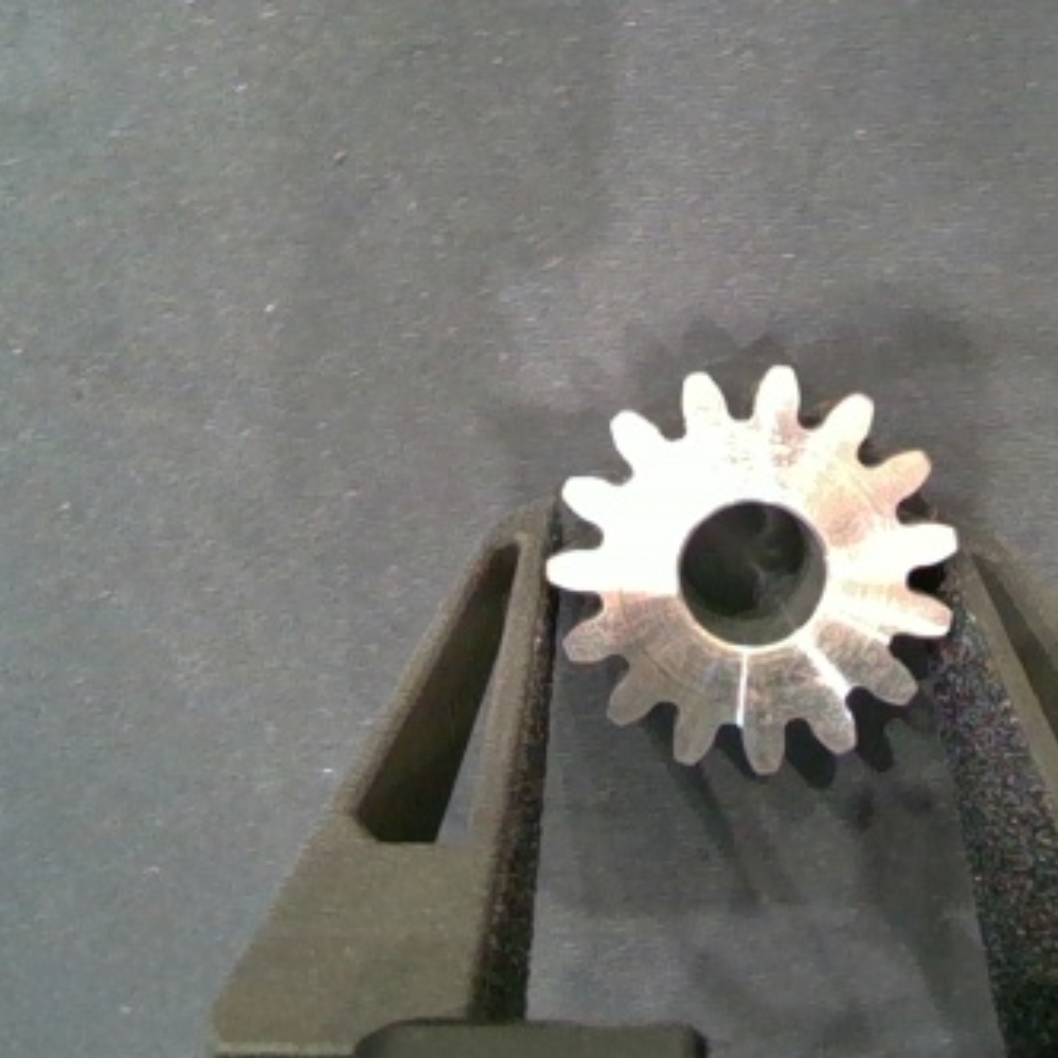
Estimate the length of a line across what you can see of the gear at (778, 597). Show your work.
Real size ≈ 3.8 cm
Opposite edges: (615, 434), (878, 696)
Size in pixels = √((878 − 615)² + (696 − 434)²) = 371 px
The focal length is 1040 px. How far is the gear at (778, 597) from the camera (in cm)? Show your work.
Depth = focal length × real size / size in pixels = 1040 × 3.8 / 371 = 10.7 cm
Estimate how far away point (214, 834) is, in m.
0.139
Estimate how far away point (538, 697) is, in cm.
9.9
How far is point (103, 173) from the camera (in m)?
0.126
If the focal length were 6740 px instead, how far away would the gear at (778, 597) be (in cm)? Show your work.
Depth = focal length × real size / size in pixels = 6740 × 3.8 / 371 = 69.0 cm
